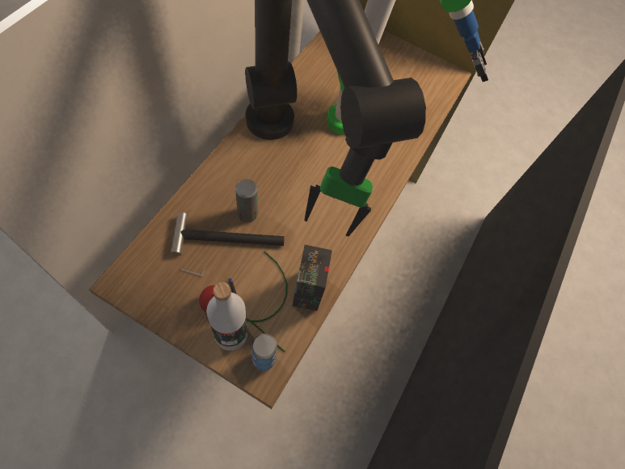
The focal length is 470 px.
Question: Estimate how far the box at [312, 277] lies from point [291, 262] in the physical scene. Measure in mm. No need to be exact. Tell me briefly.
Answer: Straight line: 198 mm.

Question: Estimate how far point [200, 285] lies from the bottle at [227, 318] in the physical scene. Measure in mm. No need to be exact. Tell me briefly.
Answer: Straight line: 274 mm.

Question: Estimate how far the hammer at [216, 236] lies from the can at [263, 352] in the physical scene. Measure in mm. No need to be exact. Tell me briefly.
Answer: Straight line: 356 mm.

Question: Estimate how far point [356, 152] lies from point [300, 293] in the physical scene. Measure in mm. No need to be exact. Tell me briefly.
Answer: Straight line: 360 mm.

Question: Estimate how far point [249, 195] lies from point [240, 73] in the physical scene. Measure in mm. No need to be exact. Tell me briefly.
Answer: Straight line: 643 mm.

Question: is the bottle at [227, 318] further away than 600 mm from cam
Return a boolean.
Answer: true

